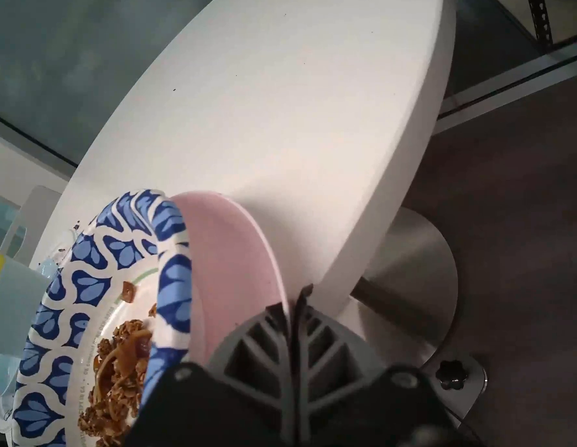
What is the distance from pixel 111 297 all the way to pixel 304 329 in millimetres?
169

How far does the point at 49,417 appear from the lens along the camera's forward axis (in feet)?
0.55

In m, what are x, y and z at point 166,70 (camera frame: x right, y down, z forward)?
(-0.229, -0.289, 0.572)

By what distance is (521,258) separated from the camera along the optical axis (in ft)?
2.24

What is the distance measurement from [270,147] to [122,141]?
433mm

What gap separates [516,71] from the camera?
89.1 cm

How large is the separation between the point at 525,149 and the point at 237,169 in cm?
90.2

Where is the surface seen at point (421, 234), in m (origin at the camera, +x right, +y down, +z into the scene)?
(0.379, 0.031, 0.880)

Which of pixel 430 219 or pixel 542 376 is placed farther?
pixel 430 219

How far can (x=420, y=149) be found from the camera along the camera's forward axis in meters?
0.14

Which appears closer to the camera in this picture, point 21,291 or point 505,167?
point 21,291

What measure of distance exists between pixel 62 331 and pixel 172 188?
0.459ft

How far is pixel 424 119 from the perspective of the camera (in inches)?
5.66

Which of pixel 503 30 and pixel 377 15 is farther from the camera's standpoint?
pixel 503 30

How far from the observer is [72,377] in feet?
0.62

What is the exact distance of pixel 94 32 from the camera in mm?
836

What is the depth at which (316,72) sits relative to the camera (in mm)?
207

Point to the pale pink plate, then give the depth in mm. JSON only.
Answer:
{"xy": [236, 251], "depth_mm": 159}
